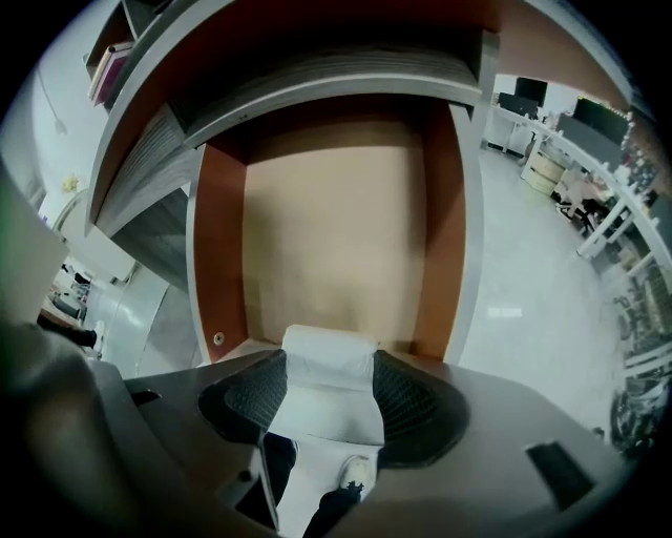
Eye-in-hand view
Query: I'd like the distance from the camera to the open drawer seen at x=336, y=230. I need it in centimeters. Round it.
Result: Estimated at 13 cm.
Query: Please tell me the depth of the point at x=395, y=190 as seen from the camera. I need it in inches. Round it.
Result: Looks like 5 in.
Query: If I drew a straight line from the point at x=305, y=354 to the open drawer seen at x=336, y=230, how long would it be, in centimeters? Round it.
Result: Just about 10 cm.
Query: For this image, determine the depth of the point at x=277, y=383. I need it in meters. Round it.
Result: It's about 0.08 m away.
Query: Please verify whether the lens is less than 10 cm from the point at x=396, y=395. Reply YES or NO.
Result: YES.
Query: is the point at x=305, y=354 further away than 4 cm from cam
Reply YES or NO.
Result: YES.
